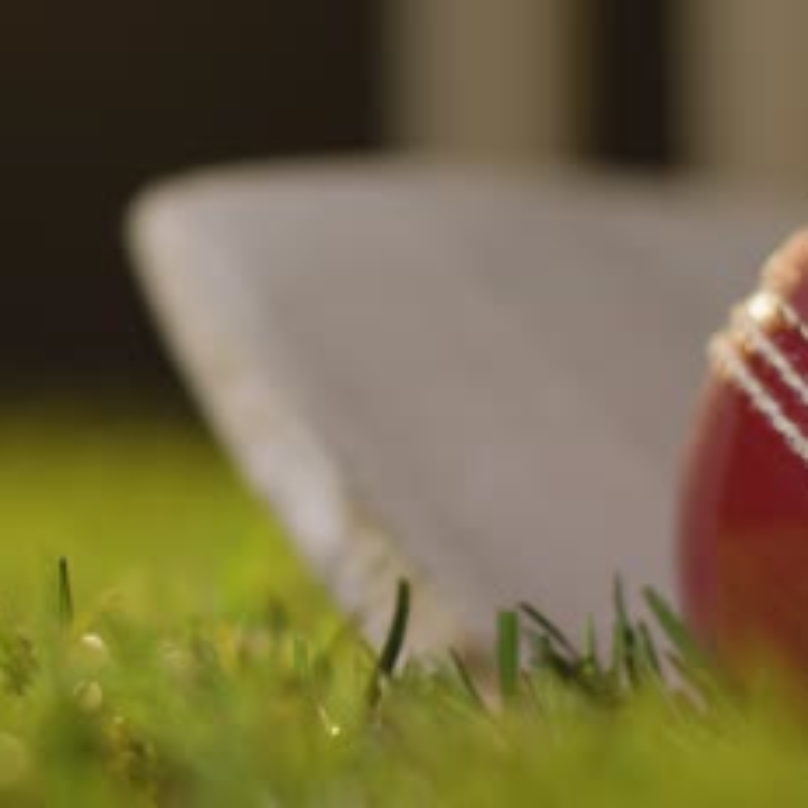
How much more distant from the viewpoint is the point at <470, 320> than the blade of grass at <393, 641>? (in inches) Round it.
about 9 inches
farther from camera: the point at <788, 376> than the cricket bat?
no
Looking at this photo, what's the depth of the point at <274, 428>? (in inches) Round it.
about 23 inches
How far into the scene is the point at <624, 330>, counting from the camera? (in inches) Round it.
about 27 inches
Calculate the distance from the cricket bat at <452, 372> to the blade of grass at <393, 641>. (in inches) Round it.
about 8 inches
